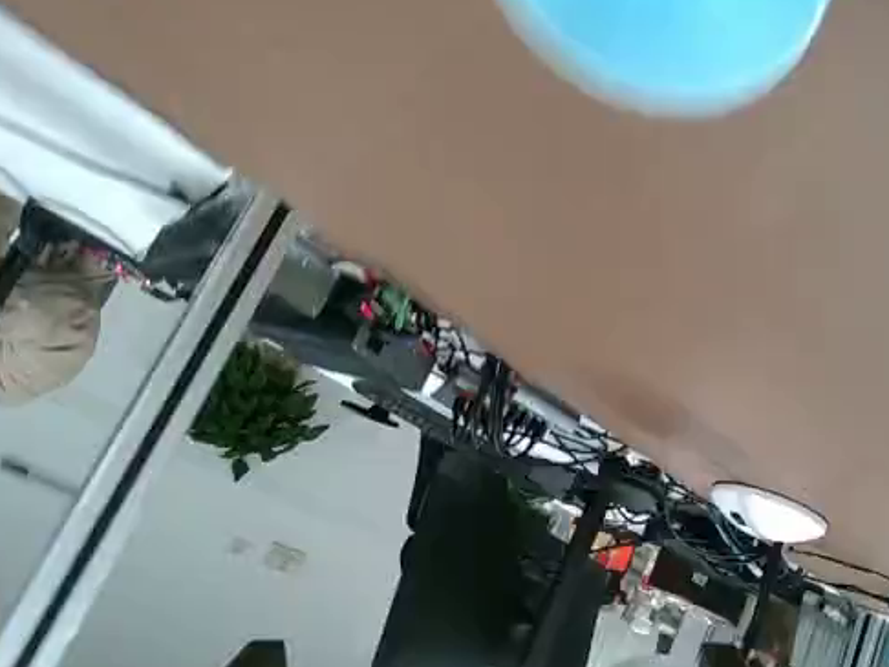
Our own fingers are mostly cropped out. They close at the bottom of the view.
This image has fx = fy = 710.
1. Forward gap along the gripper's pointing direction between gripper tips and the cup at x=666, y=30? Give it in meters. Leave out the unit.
0.086
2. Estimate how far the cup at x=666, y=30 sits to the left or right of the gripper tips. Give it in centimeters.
right: 4.8
